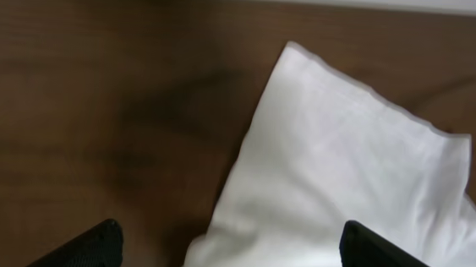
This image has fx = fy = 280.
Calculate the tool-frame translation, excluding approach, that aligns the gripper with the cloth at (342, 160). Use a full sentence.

It's 9.1 cm right and 3.9 cm down.

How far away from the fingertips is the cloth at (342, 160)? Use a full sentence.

The cloth sits 15.2 cm from the gripper's fingertips.

